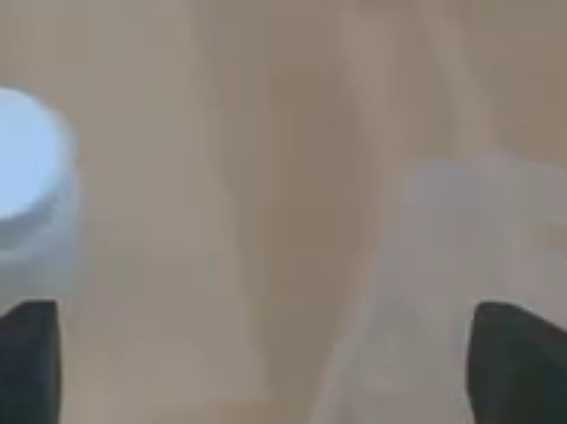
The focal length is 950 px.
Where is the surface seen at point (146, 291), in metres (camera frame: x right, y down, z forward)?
(-0.041, 0.024, 0.277)

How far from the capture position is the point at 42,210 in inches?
8.40

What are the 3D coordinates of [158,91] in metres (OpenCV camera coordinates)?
(-0.042, -0.040, 0.308)

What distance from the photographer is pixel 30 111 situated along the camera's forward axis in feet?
0.718

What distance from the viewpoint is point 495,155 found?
323 millimetres

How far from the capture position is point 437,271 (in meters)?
0.299

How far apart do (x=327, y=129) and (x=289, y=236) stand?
42 millimetres

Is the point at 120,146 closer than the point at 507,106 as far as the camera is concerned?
Yes

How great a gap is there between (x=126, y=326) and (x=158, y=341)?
0.010 m

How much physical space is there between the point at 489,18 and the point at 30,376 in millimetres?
287

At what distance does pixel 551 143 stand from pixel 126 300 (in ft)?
0.504

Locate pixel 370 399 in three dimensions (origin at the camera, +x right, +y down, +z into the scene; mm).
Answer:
(24, 54, 277)

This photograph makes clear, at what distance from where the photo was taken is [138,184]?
292mm

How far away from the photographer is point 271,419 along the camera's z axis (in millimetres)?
268

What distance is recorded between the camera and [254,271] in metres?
0.287

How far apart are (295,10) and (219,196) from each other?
7.9 cm

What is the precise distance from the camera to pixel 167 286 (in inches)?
11.00

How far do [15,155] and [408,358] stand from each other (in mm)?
134

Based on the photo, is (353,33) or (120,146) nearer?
(120,146)

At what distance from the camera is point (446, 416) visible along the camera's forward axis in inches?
10.98
